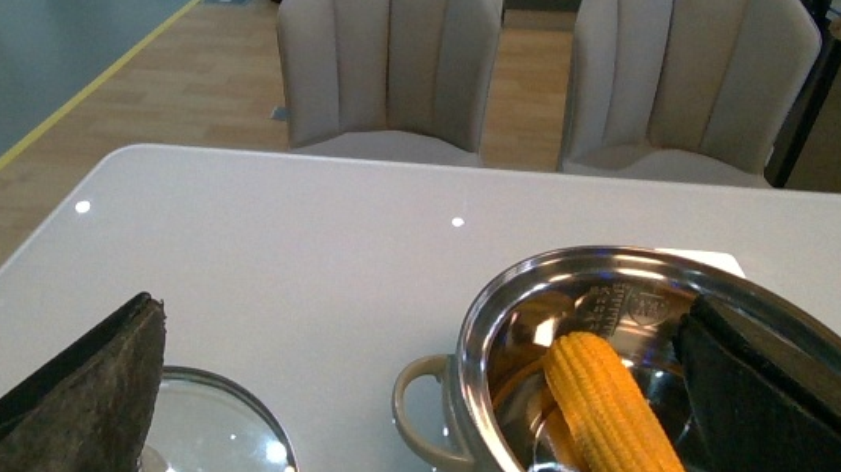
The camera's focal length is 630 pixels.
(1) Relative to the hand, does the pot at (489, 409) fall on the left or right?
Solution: right
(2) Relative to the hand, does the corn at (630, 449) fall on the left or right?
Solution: right
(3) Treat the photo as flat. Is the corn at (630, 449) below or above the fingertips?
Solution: below
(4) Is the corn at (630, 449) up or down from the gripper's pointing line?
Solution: down
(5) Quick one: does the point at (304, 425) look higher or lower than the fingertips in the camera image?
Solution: lower
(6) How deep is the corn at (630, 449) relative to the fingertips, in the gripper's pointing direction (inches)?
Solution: roughly 6.1 in
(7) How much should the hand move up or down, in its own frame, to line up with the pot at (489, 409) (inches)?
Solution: down by 7.8 in
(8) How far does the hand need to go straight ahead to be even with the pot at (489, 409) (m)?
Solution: roughly 0.148 m
